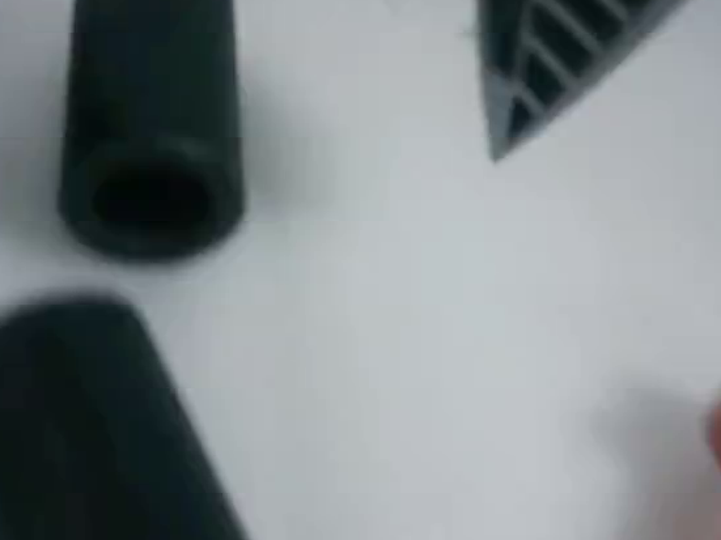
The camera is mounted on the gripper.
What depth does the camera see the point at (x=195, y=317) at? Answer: 181mm.
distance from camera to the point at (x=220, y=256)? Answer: 165mm.
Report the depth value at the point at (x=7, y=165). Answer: 167mm.
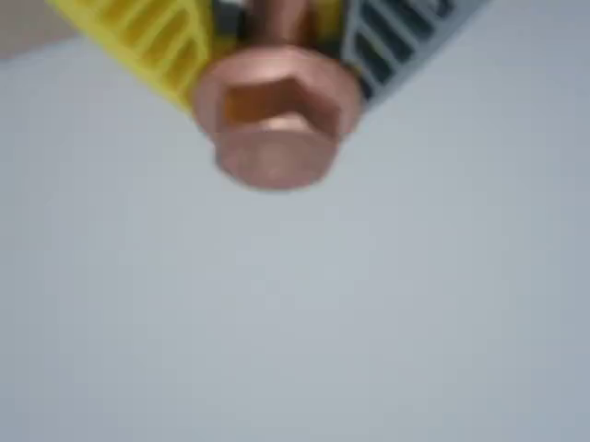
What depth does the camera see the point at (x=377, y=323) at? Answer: 413mm.
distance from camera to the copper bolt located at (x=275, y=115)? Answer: 71mm.
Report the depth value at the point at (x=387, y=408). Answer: 414mm.
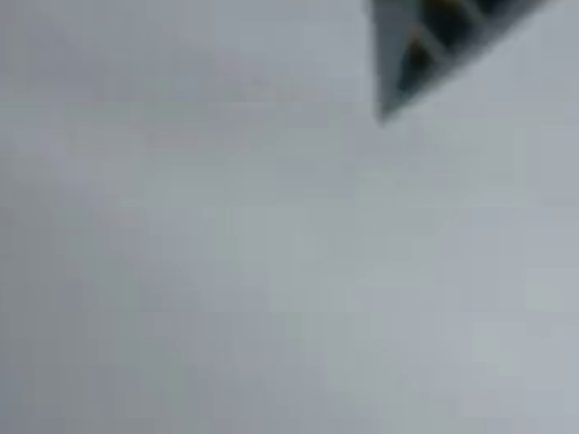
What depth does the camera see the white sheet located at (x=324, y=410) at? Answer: 197mm.
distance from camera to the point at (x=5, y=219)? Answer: 183mm.
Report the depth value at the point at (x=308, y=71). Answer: 178mm.
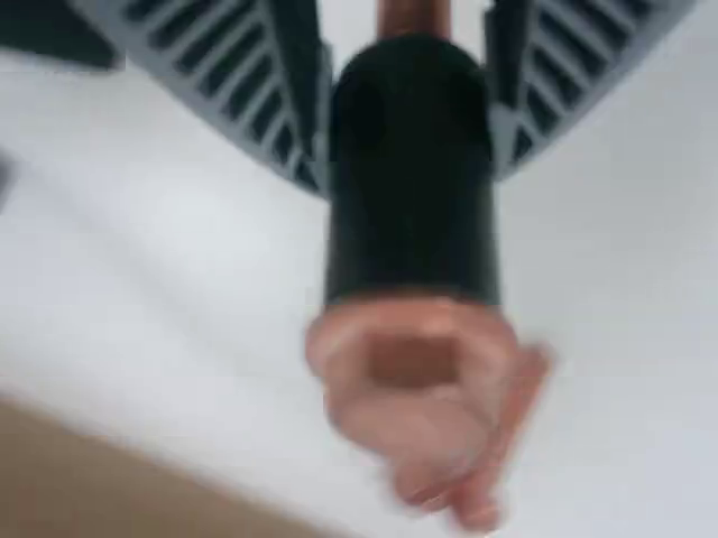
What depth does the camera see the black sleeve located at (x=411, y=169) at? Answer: 71mm.
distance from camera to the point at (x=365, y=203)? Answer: 71mm.
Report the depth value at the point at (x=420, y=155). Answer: 72mm.
